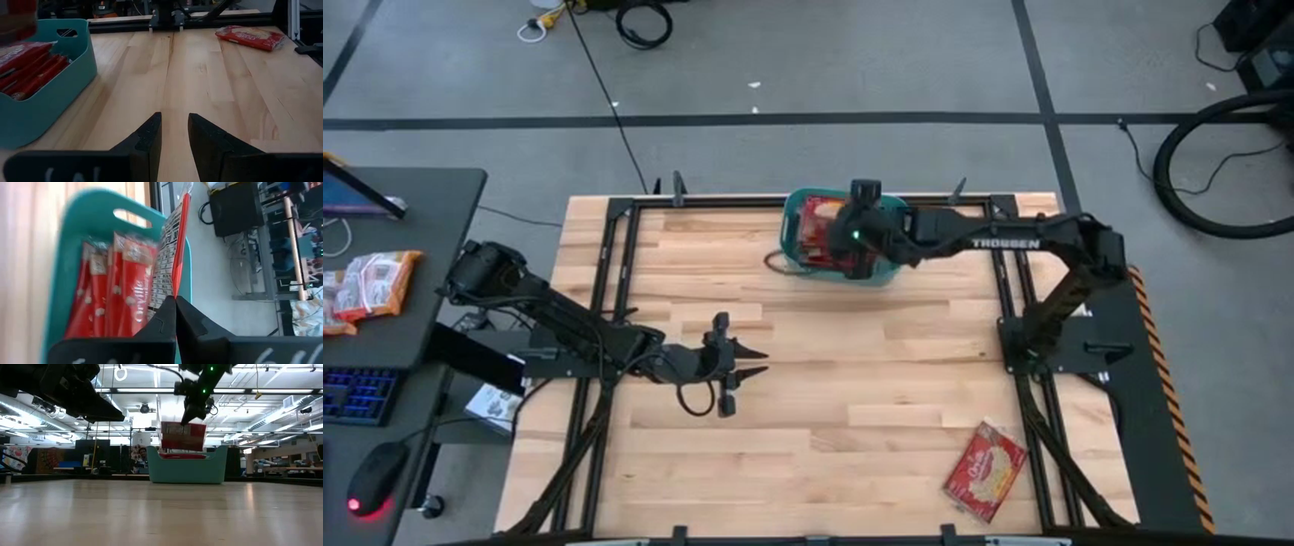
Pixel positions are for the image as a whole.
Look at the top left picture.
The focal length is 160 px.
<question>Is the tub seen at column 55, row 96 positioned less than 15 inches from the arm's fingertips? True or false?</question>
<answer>true</answer>
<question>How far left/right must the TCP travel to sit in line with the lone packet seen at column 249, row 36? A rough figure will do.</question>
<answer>9 inches right</answer>
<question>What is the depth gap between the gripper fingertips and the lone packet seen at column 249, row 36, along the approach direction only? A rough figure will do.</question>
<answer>15 inches</answer>
